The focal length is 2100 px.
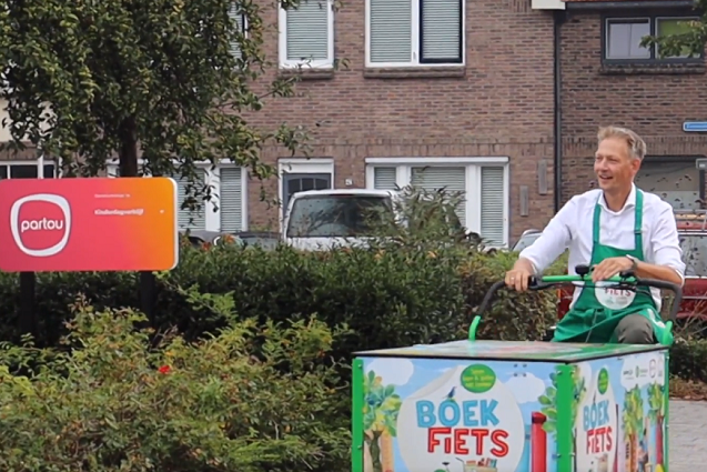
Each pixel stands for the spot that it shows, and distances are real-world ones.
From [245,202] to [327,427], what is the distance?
29.6 meters

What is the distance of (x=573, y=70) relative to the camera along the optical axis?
131 ft

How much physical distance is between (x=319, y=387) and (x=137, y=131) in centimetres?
732

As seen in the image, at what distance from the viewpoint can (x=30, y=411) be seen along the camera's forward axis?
9.44 meters

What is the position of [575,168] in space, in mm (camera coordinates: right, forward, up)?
(4228, 39976, 1290)

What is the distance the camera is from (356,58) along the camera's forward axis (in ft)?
131

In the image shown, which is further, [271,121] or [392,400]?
[271,121]

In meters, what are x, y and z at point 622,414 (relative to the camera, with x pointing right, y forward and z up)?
(0.98, 7.67, -0.65)

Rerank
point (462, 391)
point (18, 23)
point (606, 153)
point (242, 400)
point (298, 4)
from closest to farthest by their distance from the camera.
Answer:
point (462, 391), point (606, 153), point (242, 400), point (18, 23), point (298, 4)

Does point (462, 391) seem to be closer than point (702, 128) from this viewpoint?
Yes

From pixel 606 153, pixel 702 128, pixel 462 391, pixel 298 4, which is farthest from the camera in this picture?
pixel 702 128

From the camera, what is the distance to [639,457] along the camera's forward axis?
7.94 meters

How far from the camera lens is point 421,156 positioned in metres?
39.9

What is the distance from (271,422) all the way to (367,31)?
2993 centimetres

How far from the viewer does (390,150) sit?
40050mm

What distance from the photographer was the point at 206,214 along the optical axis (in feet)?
132

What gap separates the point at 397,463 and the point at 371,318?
432 cm

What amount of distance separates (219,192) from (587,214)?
32.1 metres

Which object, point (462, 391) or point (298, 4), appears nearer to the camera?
point (462, 391)

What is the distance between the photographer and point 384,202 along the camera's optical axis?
15.9 meters

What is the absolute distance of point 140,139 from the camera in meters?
18.0

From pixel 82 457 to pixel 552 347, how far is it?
2387 millimetres

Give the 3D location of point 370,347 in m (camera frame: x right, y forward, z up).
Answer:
(0.09, 11.78, -0.62)
